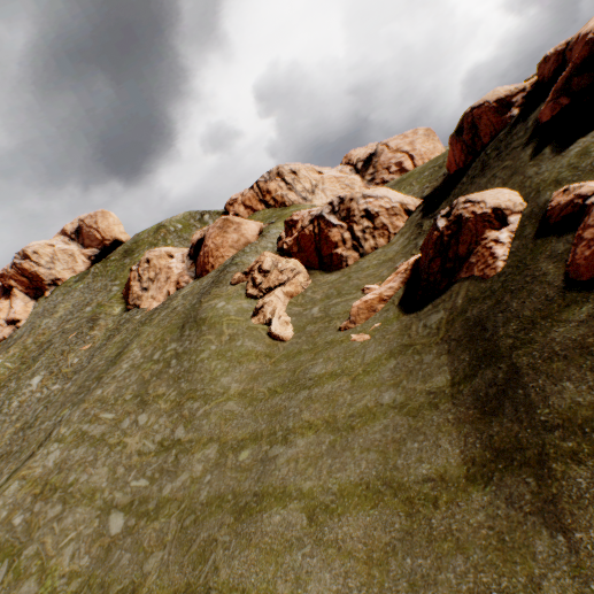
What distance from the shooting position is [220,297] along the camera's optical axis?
3043cm

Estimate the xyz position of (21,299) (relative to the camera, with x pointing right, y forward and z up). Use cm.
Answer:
(-5518, 7048, -46)

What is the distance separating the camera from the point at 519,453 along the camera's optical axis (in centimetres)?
814

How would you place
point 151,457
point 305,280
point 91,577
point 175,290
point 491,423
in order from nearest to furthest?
1. point 491,423
2. point 91,577
3. point 151,457
4. point 305,280
5. point 175,290

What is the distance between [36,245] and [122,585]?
262 feet

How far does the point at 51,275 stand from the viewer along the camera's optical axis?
71823 mm

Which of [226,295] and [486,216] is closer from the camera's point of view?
[486,216]

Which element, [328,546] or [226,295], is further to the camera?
[226,295]

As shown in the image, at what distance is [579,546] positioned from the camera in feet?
20.7

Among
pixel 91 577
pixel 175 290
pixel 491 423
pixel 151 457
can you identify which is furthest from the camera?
pixel 175 290

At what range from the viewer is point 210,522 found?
12702 mm

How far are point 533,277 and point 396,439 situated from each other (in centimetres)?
643

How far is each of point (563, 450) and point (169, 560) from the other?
12387 mm

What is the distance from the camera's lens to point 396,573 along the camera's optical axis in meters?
8.00

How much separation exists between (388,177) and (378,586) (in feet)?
197

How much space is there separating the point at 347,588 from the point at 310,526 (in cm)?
208

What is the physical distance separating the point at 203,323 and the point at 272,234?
1855 cm

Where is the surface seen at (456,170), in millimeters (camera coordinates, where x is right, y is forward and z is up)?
(11707, 28116, 9325)

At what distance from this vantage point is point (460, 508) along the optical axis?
8.31 meters

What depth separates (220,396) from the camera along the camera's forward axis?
66.2 feet

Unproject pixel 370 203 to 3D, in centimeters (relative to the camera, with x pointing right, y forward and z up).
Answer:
(597, 3099, 768)

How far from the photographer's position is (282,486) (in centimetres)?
1212

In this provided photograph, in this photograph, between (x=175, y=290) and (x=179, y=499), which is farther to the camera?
(x=175, y=290)
